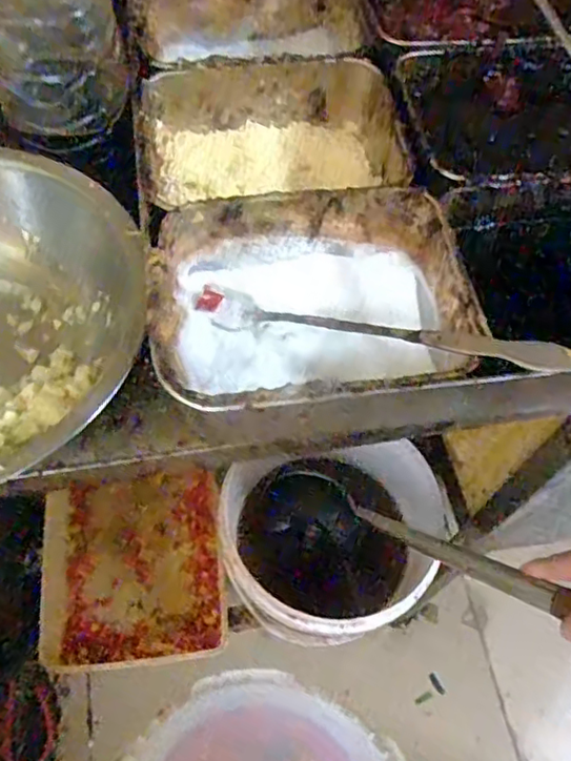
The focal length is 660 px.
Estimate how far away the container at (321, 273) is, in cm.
31.4
